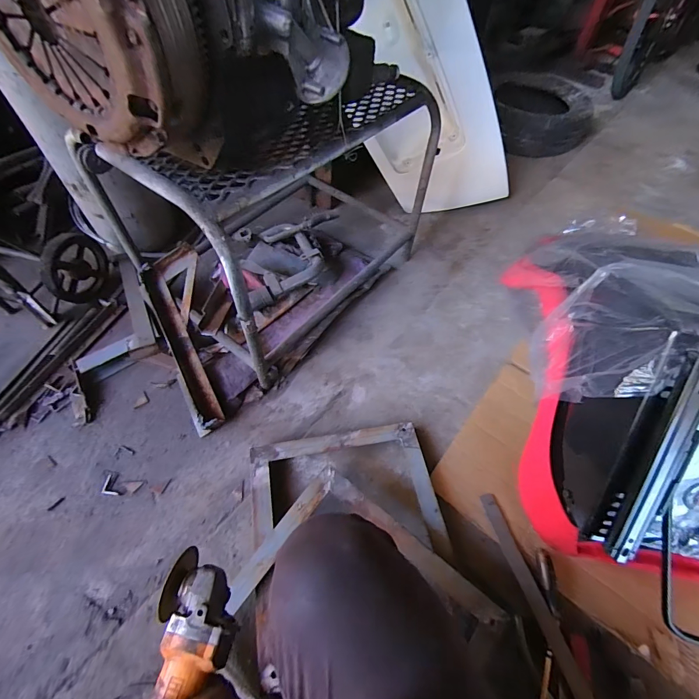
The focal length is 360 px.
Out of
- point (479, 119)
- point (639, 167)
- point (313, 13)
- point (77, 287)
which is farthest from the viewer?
point (639, 167)

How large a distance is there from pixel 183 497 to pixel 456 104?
4.290 ft

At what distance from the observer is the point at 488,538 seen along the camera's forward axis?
2.361 ft

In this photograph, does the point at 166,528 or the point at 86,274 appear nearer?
the point at 166,528

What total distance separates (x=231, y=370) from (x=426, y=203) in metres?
0.940

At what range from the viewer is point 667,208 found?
4.952ft

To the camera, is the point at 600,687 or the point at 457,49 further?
the point at 457,49

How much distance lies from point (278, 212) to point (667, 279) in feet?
3.695

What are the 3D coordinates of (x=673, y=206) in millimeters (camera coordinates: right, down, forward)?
(1362, -602, 1517)

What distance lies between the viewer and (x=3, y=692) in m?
0.606

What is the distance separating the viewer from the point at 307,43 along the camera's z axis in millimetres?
449

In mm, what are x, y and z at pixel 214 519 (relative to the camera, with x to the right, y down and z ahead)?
(-281, 354, 749)

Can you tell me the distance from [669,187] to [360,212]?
1475 mm

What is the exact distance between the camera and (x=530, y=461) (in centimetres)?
73.9

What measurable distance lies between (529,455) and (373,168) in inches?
41.85

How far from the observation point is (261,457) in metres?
0.763

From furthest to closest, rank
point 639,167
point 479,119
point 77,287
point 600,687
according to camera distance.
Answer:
point 639,167 > point 479,119 > point 77,287 > point 600,687

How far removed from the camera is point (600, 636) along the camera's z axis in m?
0.619

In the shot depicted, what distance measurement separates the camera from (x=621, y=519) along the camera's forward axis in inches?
22.31

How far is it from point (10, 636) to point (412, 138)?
158.1 cm

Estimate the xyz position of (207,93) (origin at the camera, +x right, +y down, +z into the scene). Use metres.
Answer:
(-0.208, -0.374, 0.527)

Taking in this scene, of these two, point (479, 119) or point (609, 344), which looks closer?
point (609, 344)

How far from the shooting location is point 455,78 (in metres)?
1.056
